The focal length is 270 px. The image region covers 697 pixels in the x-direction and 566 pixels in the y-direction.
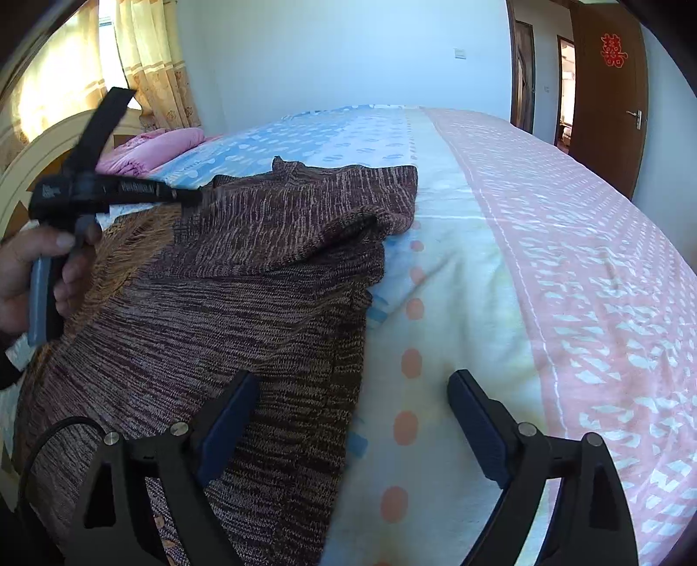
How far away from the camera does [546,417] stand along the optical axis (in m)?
0.087

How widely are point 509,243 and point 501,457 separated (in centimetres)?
16.4

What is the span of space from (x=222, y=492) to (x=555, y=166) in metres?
0.582

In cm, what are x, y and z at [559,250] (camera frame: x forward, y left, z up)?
(16.3, -16.5, 3.9)

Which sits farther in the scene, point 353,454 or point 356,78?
point 356,78

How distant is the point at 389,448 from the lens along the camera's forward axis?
9.1cm

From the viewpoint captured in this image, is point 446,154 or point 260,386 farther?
point 446,154

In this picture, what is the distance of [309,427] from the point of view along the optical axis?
96 millimetres

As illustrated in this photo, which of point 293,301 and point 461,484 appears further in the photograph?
point 293,301

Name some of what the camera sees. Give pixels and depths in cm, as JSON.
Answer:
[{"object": "brown knit sweater", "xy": [244, 279], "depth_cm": 17.0}, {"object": "bed", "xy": [566, 244], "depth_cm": 16.7}]

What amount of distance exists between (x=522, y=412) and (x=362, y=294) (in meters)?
0.097

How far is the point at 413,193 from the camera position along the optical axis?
23.1 centimetres

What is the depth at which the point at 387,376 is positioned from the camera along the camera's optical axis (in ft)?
0.374

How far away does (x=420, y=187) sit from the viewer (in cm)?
26.3

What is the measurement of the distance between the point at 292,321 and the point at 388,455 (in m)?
0.082

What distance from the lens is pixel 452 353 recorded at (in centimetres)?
11.8

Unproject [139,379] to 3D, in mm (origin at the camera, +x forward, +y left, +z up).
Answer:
(119, 129, -48)

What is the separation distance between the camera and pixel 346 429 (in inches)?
3.71
